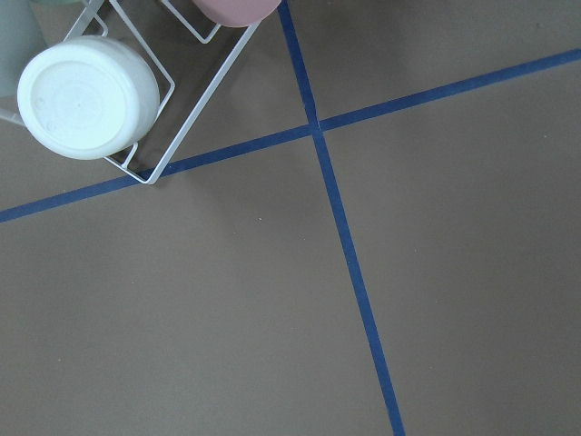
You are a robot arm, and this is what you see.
Q1. Along the viewing direction, how far away is the spot at 419,66? Tell me briefly.
A1. Close to 36cm.

Q2. Camera distance of the spot at 566,24? Tell me briefly.
A2. It's about 36cm away.

Q3. Report the depth value at the spot at 98,47. Tell me briefly.
A3. Depth: 22cm.

Q4. Length of the straight line joining the spot at 527,285 and the spot at 320,281? Tell me briefly.
A4. My estimate is 18cm.

Q5. Quick one: depth of the spot at 477,211? Tell me briefly.
A5. Depth: 36cm.

Q6. 70cm: is the spot at 439,97 farther than that from the camera?
A6. no

Q7. What is the distance between the camera and the spot at 320,281? Tell me briefly.
A7. About 37cm.

Q8. Give me the range from the camera to the spot at 527,285. Tell me briefly.
A8. About 36cm from the camera.

